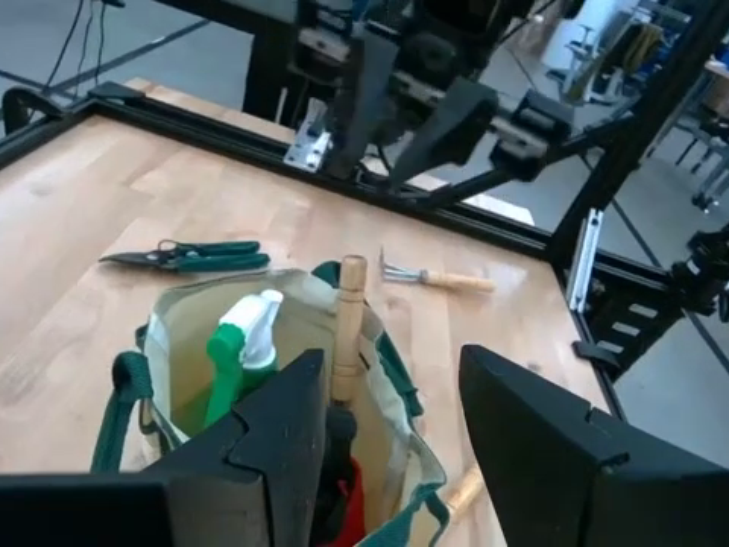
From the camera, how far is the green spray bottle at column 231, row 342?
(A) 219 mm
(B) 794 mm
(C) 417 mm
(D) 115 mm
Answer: (A)
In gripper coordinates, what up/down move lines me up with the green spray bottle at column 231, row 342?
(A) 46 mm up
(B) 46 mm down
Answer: (B)
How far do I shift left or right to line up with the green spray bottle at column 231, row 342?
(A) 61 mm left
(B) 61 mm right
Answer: (A)
